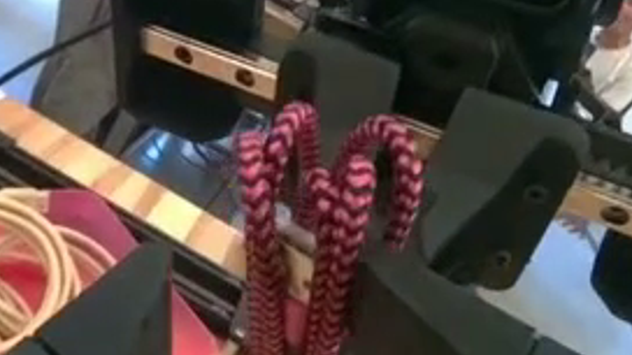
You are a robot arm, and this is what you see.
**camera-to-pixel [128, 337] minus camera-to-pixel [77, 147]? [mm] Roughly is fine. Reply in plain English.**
Just about -712 mm.

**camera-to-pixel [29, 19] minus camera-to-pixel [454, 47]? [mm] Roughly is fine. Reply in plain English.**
Just about 3142 mm.

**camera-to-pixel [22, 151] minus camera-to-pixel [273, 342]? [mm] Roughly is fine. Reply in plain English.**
Just about 585 mm.

